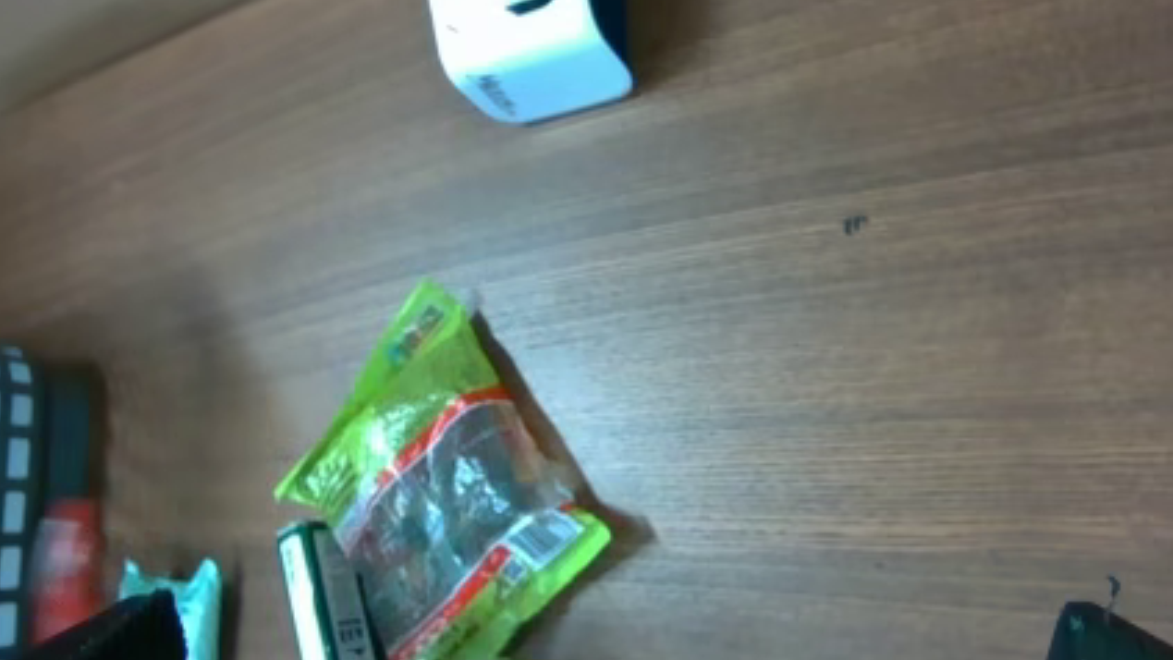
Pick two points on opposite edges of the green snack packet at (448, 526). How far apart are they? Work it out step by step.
True span ~ 15.2 cm
Edge pixels: (356, 382), (514, 630)
Apparent span = sqrt((514 - 356)**2 + (630 - 382)**2) = 294 px
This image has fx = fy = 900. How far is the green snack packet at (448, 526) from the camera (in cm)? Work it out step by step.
Depth = focal length * true span / apparent span = 900 * 15.2 / 294 = 46.5 cm
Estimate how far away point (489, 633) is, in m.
0.421
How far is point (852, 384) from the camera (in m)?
0.377
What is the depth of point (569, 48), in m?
0.422
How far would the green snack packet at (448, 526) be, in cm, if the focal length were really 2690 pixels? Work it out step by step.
Depth = focal length * true span / apparent span = 2690 * 15.2 / 294 = 139.1 cm
